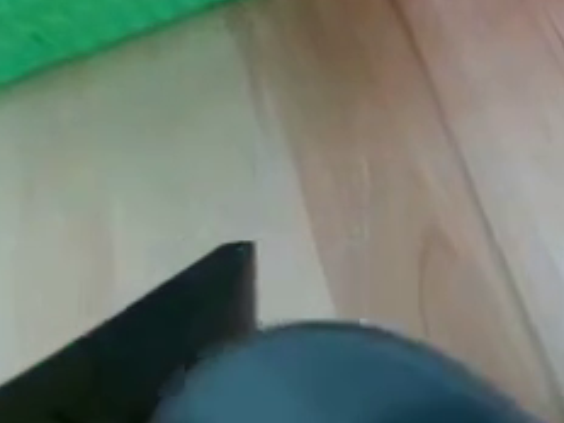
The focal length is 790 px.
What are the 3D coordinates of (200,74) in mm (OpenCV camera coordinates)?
(-19, -33, 189)

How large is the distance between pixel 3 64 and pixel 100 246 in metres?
0.052

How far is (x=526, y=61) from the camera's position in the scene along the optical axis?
0.167 metres

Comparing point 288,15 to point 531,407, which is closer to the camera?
point 531,407

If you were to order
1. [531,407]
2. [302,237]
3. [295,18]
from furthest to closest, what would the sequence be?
[295,18]
[302,237]
[531,407]

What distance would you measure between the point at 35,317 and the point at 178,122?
0.174 ft

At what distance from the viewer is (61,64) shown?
20.2 cm

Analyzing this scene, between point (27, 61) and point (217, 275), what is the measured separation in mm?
121

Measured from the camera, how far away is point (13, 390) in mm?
68

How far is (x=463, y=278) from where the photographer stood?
0.154 m

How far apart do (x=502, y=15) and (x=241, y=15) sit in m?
0.063

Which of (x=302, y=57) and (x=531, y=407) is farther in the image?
(x=302, y=57)

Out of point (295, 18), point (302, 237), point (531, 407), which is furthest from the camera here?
point (295, 18)

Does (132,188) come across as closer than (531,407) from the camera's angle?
No

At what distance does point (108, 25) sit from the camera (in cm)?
18.7

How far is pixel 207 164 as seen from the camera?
17.9cm

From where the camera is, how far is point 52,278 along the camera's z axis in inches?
7.06

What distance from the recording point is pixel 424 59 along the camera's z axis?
0.571ft

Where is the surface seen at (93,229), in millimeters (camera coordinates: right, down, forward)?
(-42, 4, 181)

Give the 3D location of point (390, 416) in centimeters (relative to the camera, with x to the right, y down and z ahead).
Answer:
(1.0, 1.8, 6.9)

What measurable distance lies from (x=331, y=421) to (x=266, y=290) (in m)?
0.096

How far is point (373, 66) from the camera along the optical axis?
0.581 feet
